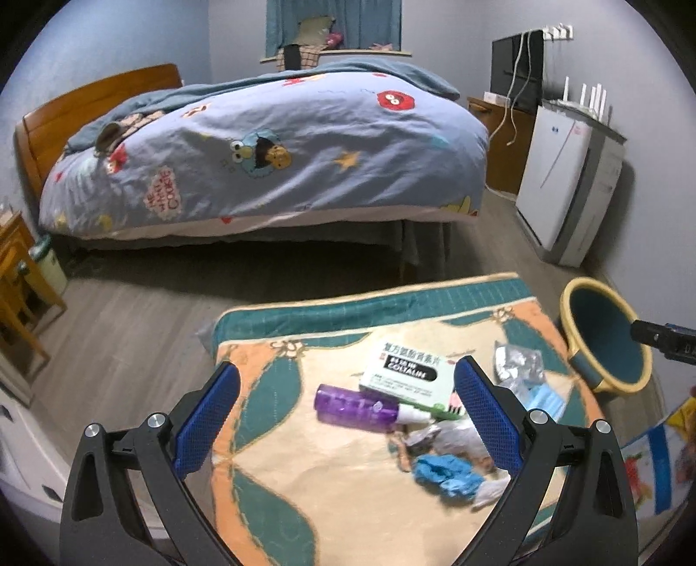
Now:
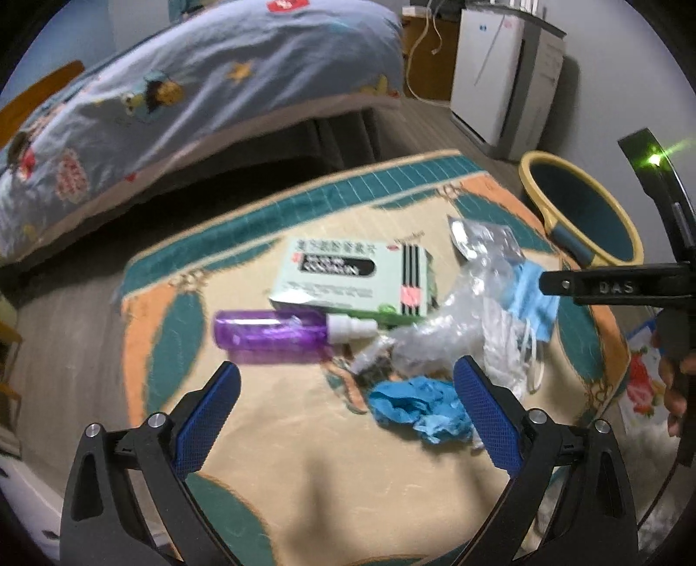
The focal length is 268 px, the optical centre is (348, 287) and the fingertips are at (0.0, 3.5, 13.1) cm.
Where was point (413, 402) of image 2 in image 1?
[444, 469]
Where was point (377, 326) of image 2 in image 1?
[430, 417]
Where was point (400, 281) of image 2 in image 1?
[452, 389]
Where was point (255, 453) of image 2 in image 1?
[322, 486]
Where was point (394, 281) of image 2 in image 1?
[447, 387]
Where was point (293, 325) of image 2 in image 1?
[377, 407]
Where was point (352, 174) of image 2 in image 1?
[430, 287]
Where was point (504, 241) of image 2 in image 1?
[532, 365]
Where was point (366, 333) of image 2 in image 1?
[421, 420]
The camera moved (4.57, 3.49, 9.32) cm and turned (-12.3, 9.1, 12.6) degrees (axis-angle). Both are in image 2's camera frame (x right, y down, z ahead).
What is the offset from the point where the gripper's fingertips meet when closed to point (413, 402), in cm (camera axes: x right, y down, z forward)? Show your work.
Same point in image 1: (444, 469)
Lens distortion: too large to triangulate
Estimated depth ~ 15.2 cm
Right of the camera ~ 4.0 cm
Down from the camera ~ 7.1 cm
From the fingertips = (right, down, depth) - fingertips = (4.0, 7.1, 15.2) - (0.0, 3.5, 13.1) = (4.0, 3.6, 2.1) cm
Would the fingertips close on that exact spot? no
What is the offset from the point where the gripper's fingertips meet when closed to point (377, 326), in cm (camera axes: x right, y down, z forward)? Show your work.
Same point in image 1: (430, 417)
Lens distortion: too large to triangulate
Estimated depth ~ 20.7 cm
Right of the camera = (x - centre x) * depth / focal length = (377 - 348) * 20.7 / 268 = 2.2 cm
Down from the camera = (y - centre y) * depth / focal length = (326 - 287) * 20.7 / 268 = 3.0 cm
From the fingertips = (right, down, depth) - fingertips = (2.2, 3.0, 20.7) - (0.0, 3.5, 13.1) = (2.2, -0.5, 7.6) cm
Would the fingertips close on that exact spot? no
